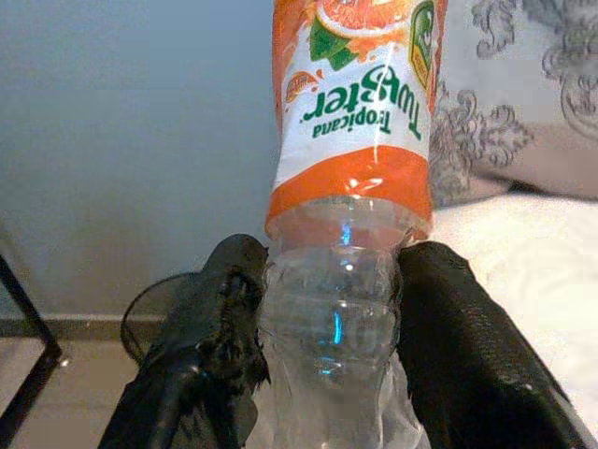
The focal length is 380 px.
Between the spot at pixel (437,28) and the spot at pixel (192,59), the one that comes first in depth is the spot at pixel (437,28).
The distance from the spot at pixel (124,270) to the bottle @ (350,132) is 82.1 centimeters.
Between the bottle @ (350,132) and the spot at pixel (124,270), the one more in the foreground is the bottle @ (350,132).
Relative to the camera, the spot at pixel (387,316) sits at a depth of 8.0 centimeters.
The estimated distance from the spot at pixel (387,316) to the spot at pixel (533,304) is 30.7 centimeters.
